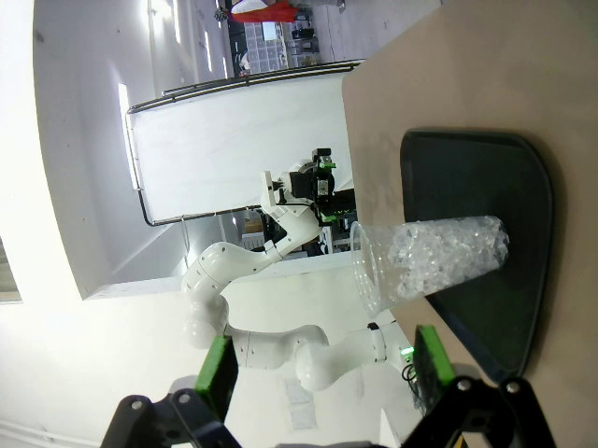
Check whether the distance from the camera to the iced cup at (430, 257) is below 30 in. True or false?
true
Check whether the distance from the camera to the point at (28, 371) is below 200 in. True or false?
true
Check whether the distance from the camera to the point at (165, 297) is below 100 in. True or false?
true
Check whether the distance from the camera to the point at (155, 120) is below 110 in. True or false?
true
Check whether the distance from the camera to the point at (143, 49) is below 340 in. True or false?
true
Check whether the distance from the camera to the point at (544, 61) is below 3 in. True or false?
false
